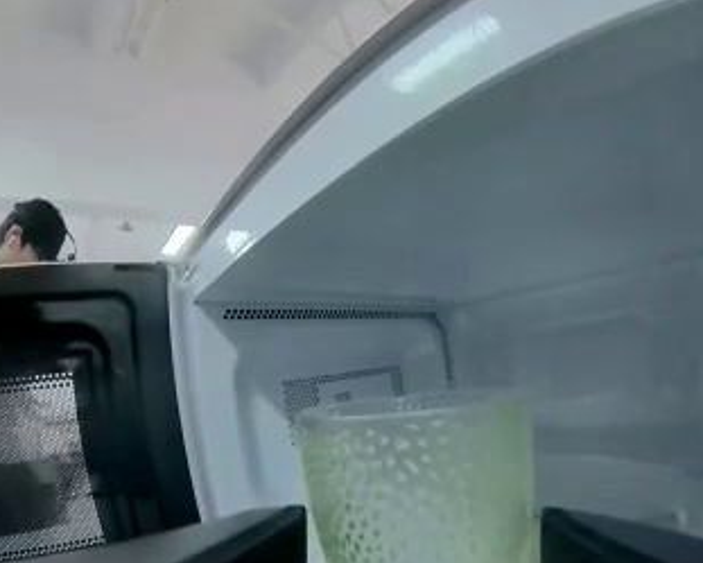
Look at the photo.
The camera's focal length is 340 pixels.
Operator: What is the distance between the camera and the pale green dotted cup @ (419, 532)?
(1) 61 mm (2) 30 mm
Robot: (1) 61 mm
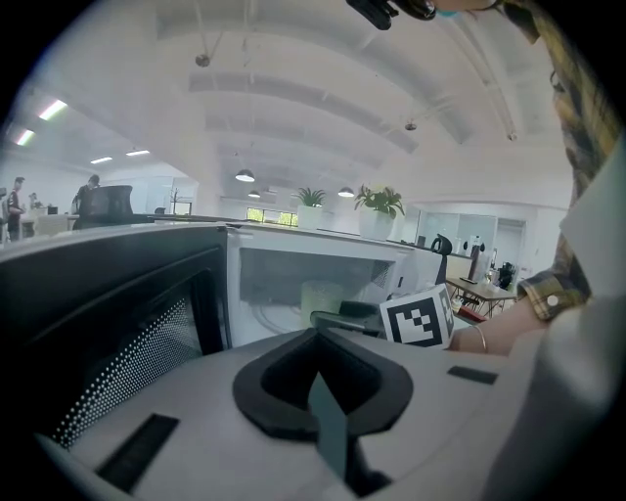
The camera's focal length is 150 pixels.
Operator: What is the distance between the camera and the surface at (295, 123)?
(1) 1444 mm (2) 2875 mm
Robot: (2) 2875 mm
